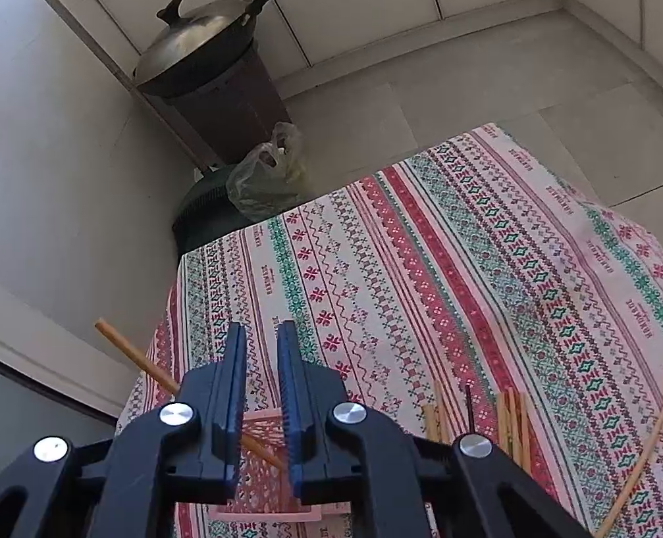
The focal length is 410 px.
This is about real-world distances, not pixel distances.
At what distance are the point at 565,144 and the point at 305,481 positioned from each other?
33.73 inches

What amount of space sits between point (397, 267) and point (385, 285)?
0.02 m

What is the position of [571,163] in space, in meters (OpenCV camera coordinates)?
(0.485, -0.192, 0.682)

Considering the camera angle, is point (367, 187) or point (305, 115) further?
point (305, 115)

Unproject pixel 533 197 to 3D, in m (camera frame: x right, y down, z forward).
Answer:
(0.209, -0.067, 0.374)

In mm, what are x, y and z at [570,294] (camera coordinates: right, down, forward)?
(212, 26, 313)

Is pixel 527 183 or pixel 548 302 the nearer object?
pixel 548 302

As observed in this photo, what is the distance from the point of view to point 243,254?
478 mm

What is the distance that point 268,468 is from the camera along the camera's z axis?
271 millimetres

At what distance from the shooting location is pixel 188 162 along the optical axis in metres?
1.04

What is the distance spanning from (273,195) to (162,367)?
0.43 m

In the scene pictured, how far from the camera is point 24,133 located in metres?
0.50

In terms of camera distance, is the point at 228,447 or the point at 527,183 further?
the point at 527,183

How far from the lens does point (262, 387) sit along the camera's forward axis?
1.234 feet

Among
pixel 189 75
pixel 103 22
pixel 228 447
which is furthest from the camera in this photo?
pixel 103 22

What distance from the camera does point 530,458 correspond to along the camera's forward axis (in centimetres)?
26.1

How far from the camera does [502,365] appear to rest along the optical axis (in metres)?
0.31

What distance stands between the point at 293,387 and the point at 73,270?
0.63 metres

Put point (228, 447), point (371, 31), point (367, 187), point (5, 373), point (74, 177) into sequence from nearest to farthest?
1. point (228, 447)
2. point (5, 373)
3. point (367, 187)
4. point (74, 177)
5. point (371, 31)

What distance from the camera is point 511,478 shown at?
61mm

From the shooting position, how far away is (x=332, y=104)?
1048mm

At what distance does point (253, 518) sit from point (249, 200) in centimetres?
62.6

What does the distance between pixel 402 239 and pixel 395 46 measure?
33.47 inches
